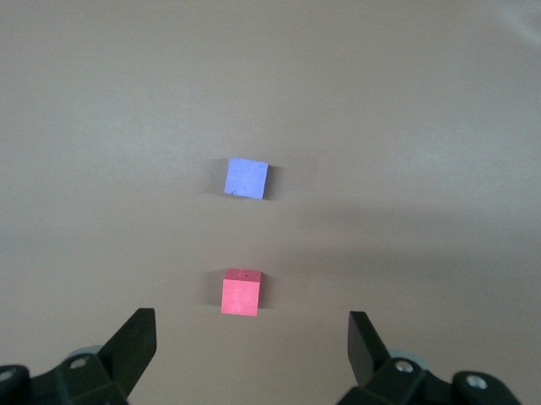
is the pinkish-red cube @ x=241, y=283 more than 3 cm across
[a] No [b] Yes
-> [b]
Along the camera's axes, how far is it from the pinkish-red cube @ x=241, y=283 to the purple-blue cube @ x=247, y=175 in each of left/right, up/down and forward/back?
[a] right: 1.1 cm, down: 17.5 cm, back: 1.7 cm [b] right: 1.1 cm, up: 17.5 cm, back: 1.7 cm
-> [b]
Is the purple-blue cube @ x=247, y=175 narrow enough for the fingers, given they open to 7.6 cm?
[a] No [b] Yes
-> [b]
